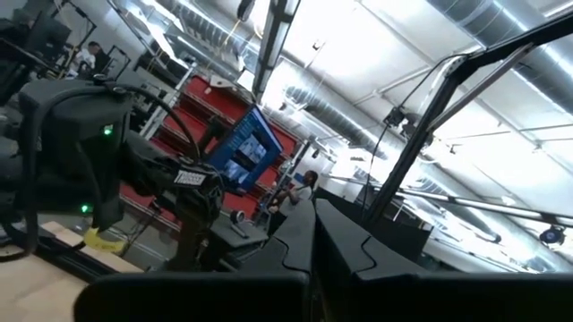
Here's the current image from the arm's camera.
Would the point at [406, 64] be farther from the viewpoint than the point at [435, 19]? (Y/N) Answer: Y
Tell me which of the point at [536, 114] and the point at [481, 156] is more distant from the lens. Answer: the point at [481, 156]
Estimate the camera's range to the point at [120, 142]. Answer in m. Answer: 0.27 m
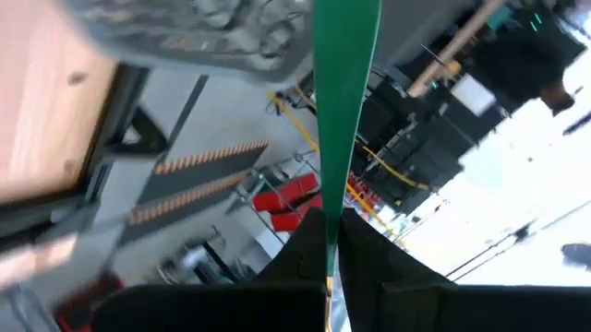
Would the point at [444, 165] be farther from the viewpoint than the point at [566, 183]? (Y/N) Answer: N
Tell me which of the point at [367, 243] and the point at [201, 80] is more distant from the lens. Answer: the point at [201, 80]
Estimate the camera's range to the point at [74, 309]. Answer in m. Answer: 2.37 m
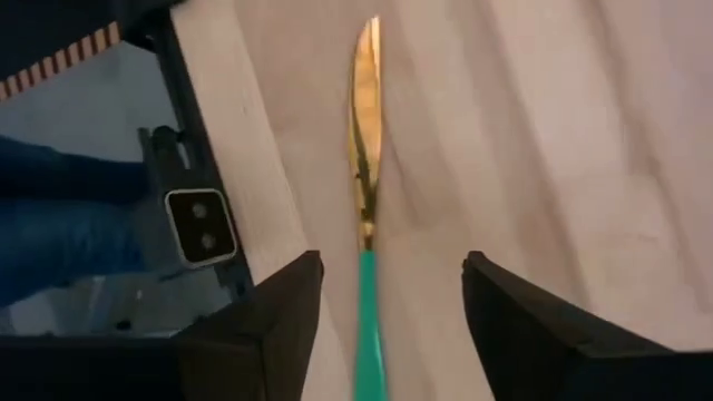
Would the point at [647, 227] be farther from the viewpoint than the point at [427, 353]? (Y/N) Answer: N
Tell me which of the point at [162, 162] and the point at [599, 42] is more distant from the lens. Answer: the point at [162, 162]
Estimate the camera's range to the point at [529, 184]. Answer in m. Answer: 0.19 m
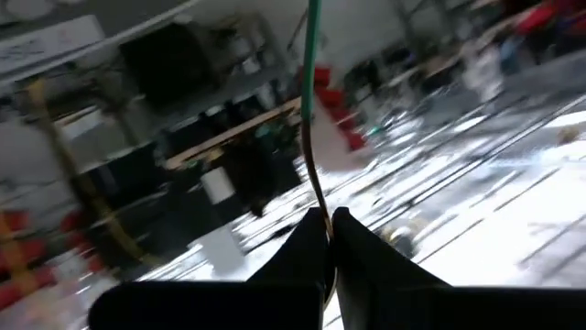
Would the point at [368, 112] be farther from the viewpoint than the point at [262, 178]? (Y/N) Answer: Y
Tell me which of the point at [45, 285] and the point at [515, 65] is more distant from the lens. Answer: the point at [515, 65]
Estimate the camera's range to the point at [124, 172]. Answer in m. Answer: 2.35 m
